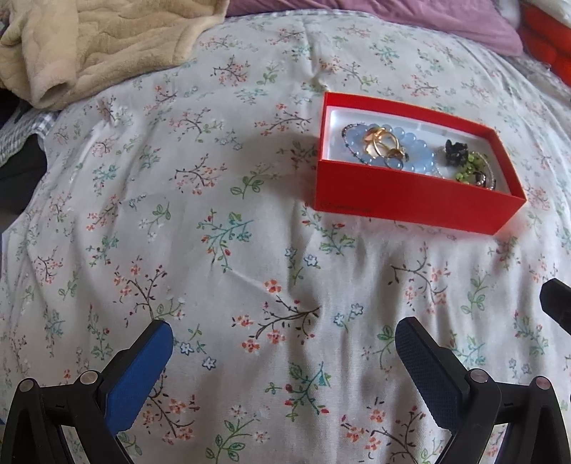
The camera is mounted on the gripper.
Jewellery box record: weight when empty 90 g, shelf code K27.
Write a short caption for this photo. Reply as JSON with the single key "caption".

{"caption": "A small open box of jewellery on a floral cloth, seen between two gripper fingers"}

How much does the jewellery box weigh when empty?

The jewellery box weighs 90 g when empty.

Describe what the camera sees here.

An open box holding beaded jewellery and rings sits on a pale cloth printed with flowers and leaves. Two dark gripper fingers reach in from the bottom corners. Folded fabrics lie along the far edge.

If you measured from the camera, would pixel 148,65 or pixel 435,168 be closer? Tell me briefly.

Looks like pixel 435,168.

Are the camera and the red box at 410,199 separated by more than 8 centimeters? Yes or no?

Yes

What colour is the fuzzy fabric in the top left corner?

The fuzzy fabric is tan.

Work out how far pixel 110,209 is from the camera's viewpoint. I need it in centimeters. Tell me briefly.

Approximately 24.3 centimeters.

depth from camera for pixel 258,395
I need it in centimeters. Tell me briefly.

It's roughly 14.6 centimeters from the lens.

